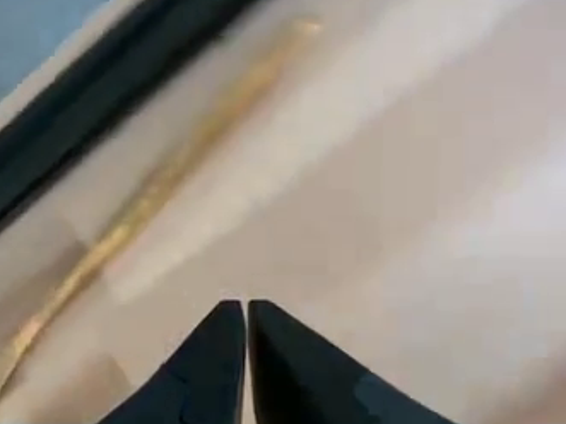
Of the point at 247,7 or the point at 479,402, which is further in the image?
the point at 247,7

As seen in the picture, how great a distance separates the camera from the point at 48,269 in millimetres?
194

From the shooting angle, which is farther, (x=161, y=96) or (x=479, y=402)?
(x=161, y=96)

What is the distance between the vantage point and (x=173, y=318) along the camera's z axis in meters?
0.182

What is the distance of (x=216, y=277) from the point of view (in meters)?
0.181

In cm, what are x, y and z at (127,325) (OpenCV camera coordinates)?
(-5.4, 3.9, 18.5)

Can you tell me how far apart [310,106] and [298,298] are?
0.200 ft

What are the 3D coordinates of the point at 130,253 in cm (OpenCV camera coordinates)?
(-5.3, 1.5, 18.8)

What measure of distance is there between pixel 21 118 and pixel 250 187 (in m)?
0.085

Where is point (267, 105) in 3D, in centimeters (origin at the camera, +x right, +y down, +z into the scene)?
(-0.6, -3.5, 18.5)

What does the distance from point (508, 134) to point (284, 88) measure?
0.067 metres

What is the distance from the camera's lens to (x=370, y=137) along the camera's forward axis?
0.177 m

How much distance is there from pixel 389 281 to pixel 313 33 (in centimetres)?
8.2

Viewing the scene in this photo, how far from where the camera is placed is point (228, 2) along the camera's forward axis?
7.23 inches

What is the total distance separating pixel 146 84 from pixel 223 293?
7.7 centimetres

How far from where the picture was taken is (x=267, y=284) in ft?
0.582

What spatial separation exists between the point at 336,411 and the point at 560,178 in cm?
12.6

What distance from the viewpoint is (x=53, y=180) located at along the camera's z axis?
19.7cm

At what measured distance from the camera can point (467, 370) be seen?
0.163 m

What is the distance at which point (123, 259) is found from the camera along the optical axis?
0.617 ft
